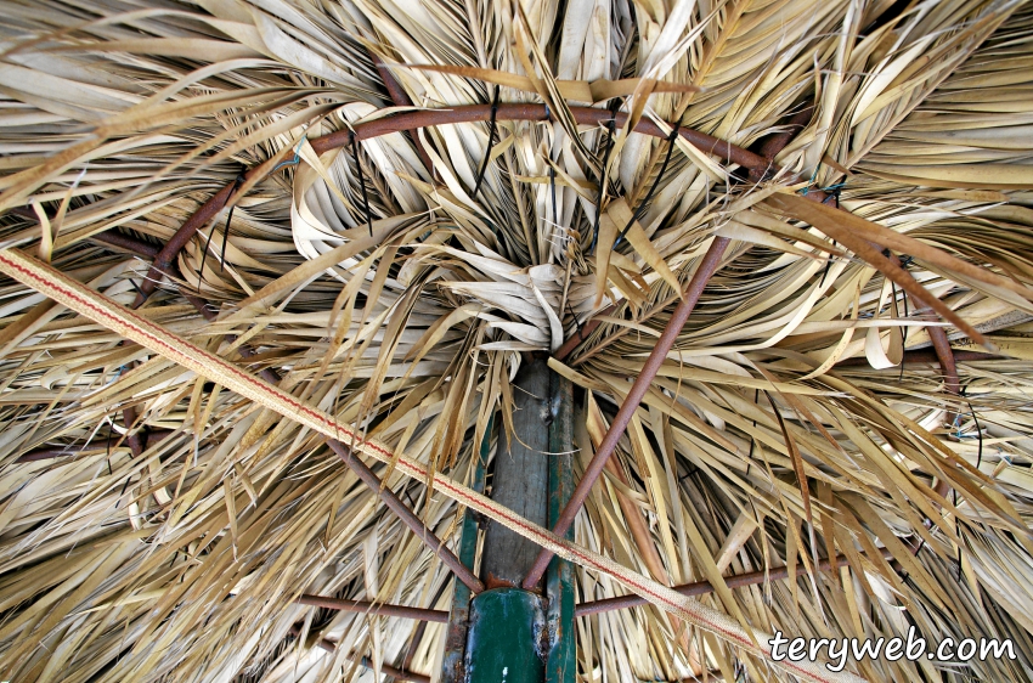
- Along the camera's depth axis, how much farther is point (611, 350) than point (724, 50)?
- Point (611, 350) sits 40.7 cm further back.
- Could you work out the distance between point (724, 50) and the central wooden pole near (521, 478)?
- Close to 60.2 cm.
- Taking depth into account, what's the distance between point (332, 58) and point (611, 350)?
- ~58.4 cm
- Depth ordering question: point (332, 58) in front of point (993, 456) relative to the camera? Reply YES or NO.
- YES.
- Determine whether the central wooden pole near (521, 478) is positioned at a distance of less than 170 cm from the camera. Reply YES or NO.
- YES.
